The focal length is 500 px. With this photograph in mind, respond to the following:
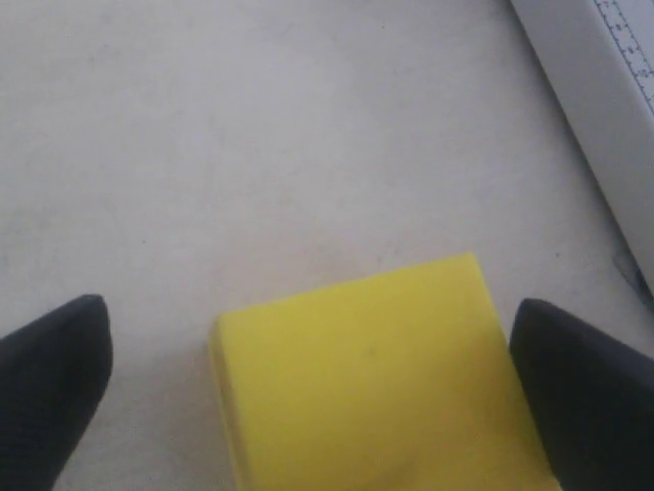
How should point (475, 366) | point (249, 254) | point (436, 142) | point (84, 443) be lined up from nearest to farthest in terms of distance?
point (475, 366)
point (84, 443)
point (249, 254)
point (436, 142)

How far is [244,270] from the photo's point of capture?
161mm

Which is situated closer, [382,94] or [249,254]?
[249,254]

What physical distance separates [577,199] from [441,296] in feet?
0.39

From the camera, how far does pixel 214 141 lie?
173mm

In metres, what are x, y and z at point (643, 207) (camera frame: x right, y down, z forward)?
(0.114, -0.006, 0.182)

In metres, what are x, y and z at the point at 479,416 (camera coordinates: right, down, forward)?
(0.031, 0.039, 0.103)

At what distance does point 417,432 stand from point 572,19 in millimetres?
167

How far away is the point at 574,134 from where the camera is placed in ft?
0.67

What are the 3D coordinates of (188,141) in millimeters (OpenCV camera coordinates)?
(-46, -27, 171)

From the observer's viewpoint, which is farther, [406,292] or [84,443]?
[84,443]

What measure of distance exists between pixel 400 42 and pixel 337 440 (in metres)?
0.16

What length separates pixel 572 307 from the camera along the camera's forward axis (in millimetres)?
182

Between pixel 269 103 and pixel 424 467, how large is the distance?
0.13 m

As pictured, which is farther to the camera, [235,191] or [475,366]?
[235,191]

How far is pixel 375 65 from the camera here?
19.9cm

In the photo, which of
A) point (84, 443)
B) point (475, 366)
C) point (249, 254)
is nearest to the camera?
point (475, 366)

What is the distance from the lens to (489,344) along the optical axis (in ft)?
0.36

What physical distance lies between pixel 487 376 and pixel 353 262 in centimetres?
7.1

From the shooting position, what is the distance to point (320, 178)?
0.583 ft

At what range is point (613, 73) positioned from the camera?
7.15 inches

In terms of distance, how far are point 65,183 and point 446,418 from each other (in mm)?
129

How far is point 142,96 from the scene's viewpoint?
173 mm
